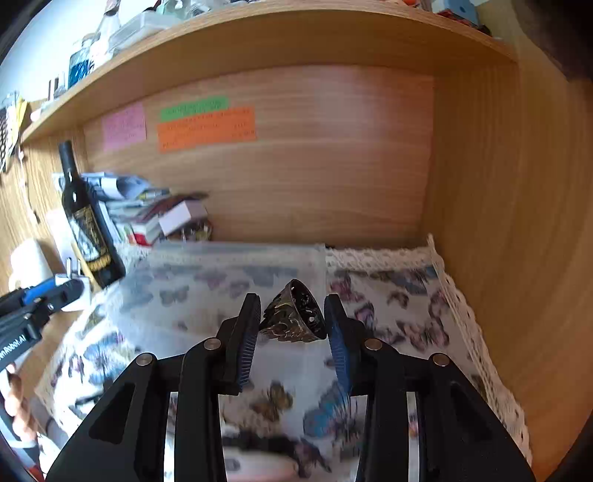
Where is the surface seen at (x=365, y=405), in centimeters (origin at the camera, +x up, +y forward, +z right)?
(-15.6, 17.5, 7.3)

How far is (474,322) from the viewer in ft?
0.664

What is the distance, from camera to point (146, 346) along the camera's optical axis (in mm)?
233

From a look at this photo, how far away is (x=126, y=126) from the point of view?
0.347 m

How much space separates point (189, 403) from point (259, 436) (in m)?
0.165

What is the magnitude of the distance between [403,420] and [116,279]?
1.553 ft

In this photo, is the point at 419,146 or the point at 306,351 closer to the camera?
the point at 306,351

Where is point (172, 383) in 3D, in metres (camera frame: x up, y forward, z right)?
(-0.050, 0.063, -0.042)

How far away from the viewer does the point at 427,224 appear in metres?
0.364

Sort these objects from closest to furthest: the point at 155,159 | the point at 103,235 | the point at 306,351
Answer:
the point at 306,351 → the point at 103,235 → the point at 155,159

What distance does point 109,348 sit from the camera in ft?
0.711

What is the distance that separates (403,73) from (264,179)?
12.47 inches

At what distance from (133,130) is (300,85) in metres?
0.351

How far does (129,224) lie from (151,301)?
153mm

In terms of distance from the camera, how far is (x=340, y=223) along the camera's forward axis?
42.7 centimetres

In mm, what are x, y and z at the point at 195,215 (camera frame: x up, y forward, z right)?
(55, 388, -173)

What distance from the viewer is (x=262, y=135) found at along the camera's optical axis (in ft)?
1.168

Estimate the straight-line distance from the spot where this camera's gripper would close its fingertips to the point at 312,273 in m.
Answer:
0.231

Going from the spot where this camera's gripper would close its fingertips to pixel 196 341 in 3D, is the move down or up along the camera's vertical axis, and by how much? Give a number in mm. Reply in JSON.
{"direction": "down", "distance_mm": 82}

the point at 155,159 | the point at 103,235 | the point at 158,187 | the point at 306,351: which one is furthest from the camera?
the point at 158,187

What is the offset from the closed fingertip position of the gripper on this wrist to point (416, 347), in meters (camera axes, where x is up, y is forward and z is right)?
(-0.084, 0.093, 0.147)

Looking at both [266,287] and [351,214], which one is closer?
[266,287]

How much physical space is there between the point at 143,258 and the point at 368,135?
1.510 feet

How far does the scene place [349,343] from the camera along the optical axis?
0.079m

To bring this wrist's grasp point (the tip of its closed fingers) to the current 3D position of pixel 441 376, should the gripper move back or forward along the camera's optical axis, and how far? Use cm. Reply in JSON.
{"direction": "back", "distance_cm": 7.3}

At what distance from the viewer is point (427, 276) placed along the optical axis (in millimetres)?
318

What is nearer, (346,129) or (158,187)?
(346,129)
